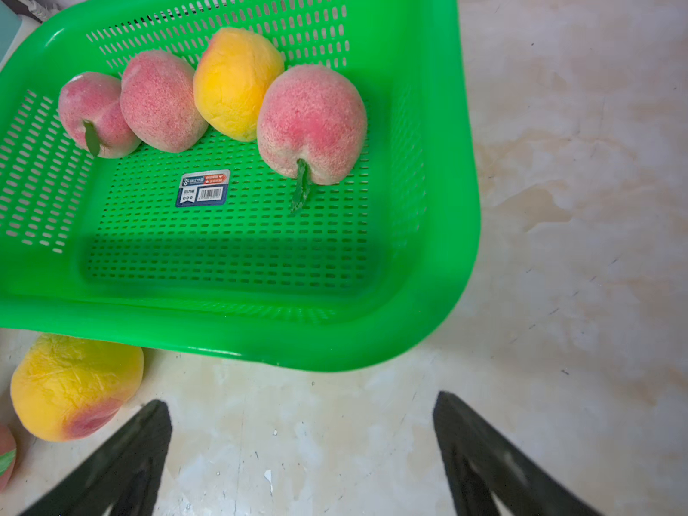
(1) What's the distance from the claw tips to the pink peach at (88, 97), in m? Format: JSON
Solution: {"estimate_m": 0.322}
(2) For a straight-on approach to the label at (203, 187), what lateral and vertical repositioning does the gripper need first, in m? Format: JSON Use signs: + is right and up.
Solution: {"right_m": -0.098, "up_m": 0.014}
(3) How far ahead of the fingertips, along the gripper's axis, is the green basket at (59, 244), in m? Format: JSON
Solution: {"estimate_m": 0.197}
(4) The label at (203, 187): how far in front of the fingers, along the direction the hand points, in m? Format: JSON
Solution: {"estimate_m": 0.212}
(5) For alignment with the green basket, what lateral step should the arm take, in m? Format: JSON Use signs: + is right.
Solution: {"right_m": -0.245}
